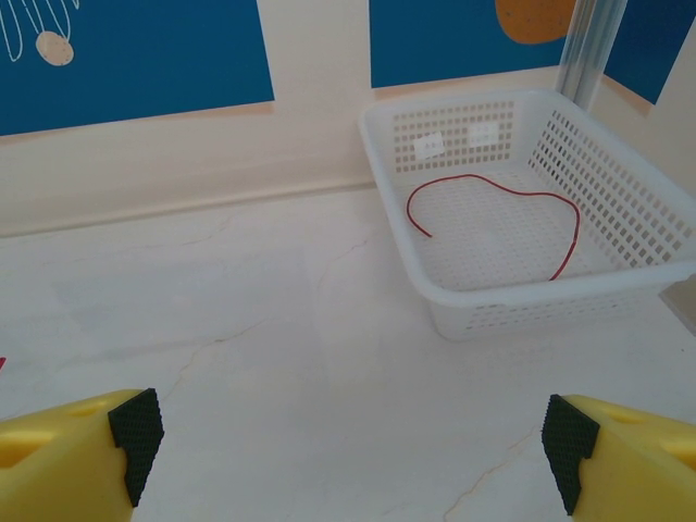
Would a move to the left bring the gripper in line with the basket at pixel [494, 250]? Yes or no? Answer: no
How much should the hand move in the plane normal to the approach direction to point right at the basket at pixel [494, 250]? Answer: right: 16.4 centimetres / down: 13.6 centimetres
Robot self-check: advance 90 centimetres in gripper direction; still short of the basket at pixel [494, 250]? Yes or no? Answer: no
